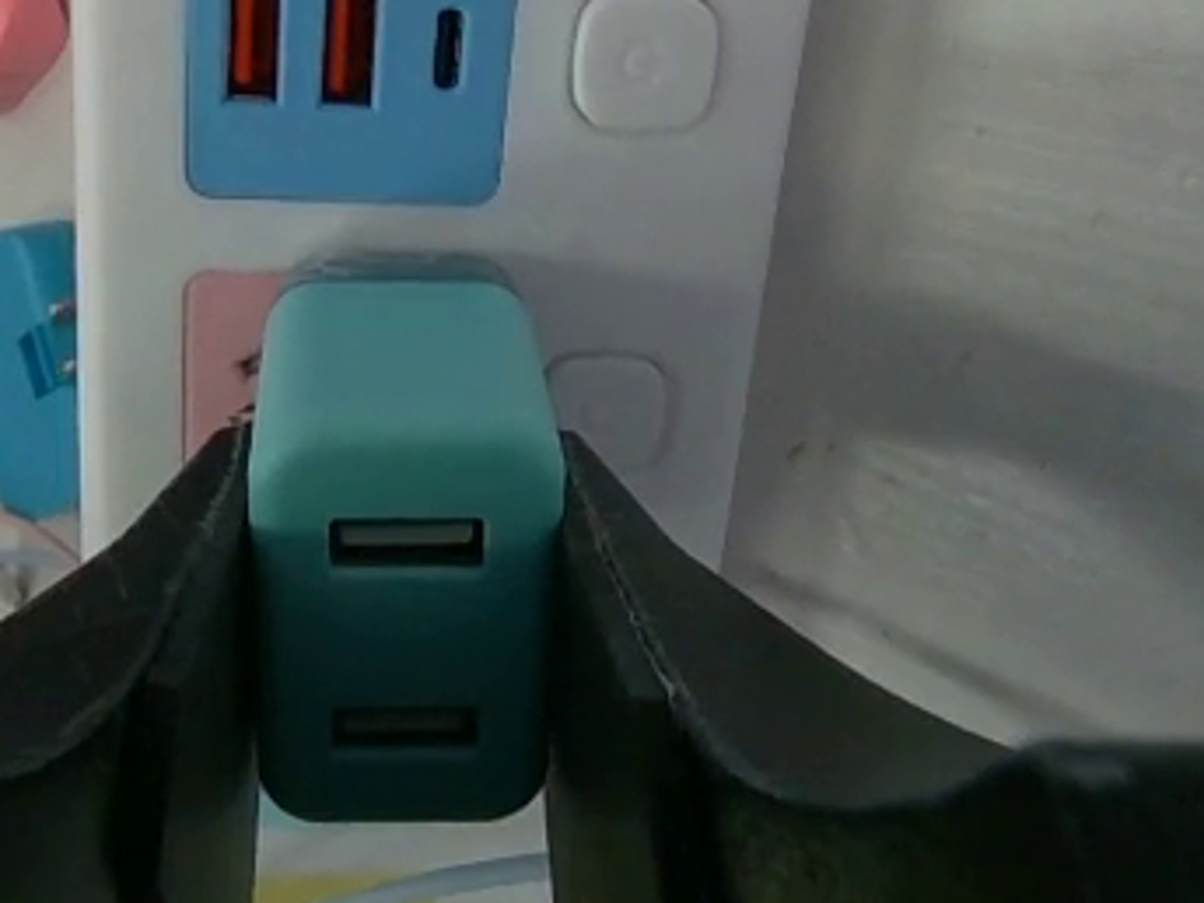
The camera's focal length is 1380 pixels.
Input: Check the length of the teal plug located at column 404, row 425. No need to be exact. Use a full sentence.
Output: The object referred to as the teal plug located at column 404, row 425 is roughly 5 centimetres long.
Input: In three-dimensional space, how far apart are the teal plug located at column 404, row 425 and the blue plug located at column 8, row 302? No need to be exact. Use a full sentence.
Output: The blue plug located at column 8, row 302 lies at a distance from the teal plug located at column 404, row 425 of about 22 centimetres.
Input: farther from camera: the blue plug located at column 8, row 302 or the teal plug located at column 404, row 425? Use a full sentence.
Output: In terms of distance to the camera, between the blue plug located at column 8, row 302 and the teal plug located at column 404, row 425 the larger belongs to the blue plug.
